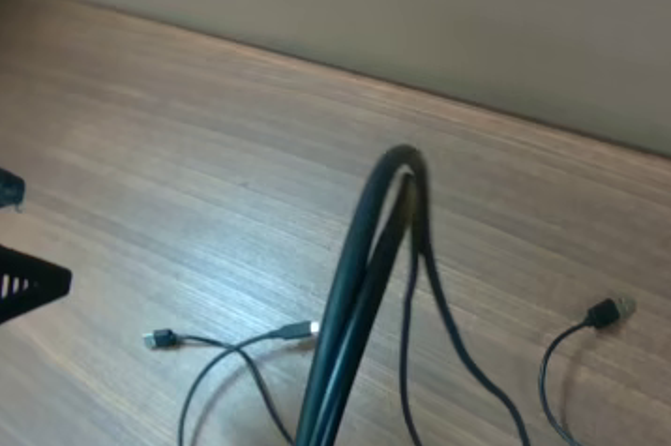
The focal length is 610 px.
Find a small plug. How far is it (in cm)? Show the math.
Position in the image: (610, 312)
Edges: (585, 321), (634, 301)
Apparent size = sqrt((634 - 585)^2 + (321 - 301)^2) = 53 px
True size: about 3.7 cm
Depth = focal length * true size / apparent size = 610 * 3.7 / 53 = 42.6 cm
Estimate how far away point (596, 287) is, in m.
0.422
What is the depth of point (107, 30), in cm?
74.2
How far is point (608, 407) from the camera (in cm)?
39.2
